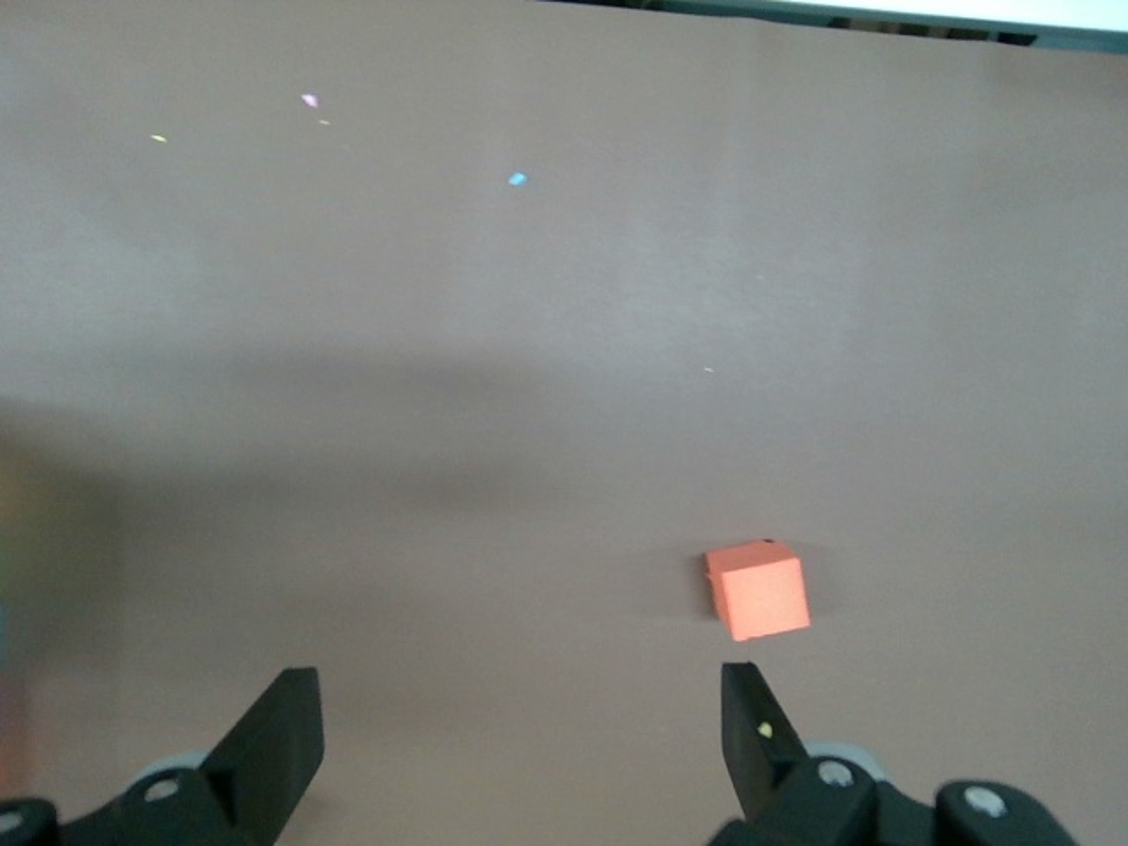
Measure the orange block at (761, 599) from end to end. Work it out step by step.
True size ≈ 7.5 cm
Edge pixels: (749, 543), (768, 632)
Apparent size = sqrt((768 - 749)^2 + (632 - 543)^2) = 91 px
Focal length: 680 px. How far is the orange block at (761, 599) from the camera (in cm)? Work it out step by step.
Distance from the camera = focal length * true size / apparent size = 680 * 7.5 / 91 = 56.0 cm
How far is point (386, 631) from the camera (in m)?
0.602
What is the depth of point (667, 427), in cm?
58.1
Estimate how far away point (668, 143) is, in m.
0.550
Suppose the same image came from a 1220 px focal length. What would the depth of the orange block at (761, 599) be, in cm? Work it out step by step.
Distance from the camera = focal length * true size / apparent size = 1220 * 7.5 / 91 = 100.5 cm
